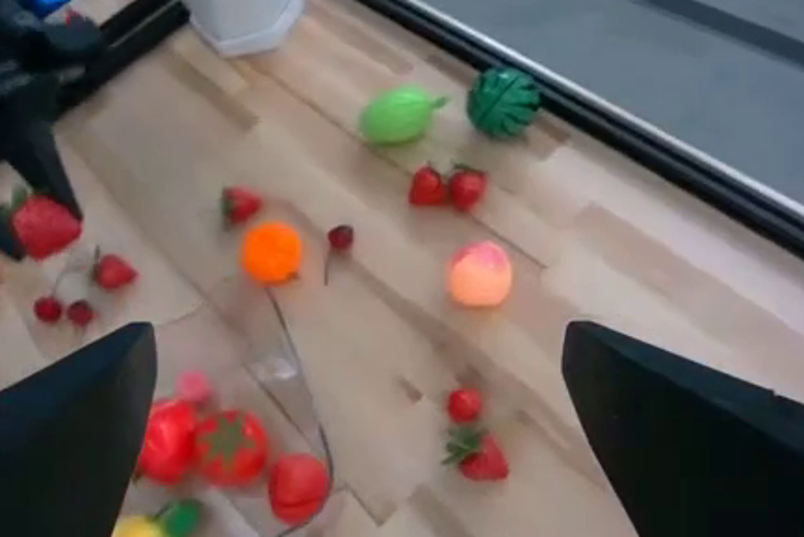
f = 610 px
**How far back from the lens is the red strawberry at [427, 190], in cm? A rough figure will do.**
It's about 52 centimeters away.

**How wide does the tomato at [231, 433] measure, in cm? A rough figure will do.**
I'd put it at 5 centimeters.

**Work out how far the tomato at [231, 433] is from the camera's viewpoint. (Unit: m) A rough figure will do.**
Maybe 0.42 meters.

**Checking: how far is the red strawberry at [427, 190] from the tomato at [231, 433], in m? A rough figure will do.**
Somewhere around 0.26 meters.

